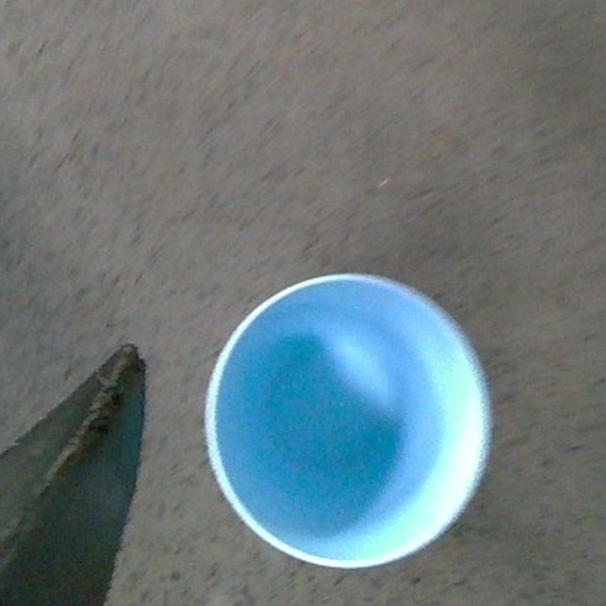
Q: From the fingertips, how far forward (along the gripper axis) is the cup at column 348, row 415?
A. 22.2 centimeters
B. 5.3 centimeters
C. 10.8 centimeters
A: C.
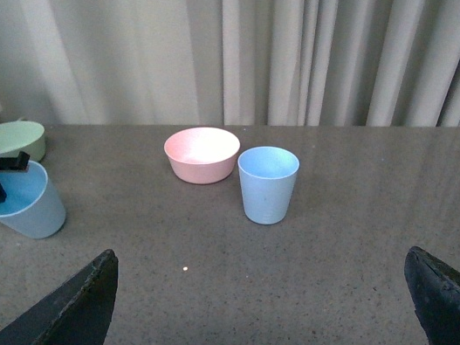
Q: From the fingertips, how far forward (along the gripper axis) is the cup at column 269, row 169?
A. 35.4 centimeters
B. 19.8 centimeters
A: A.
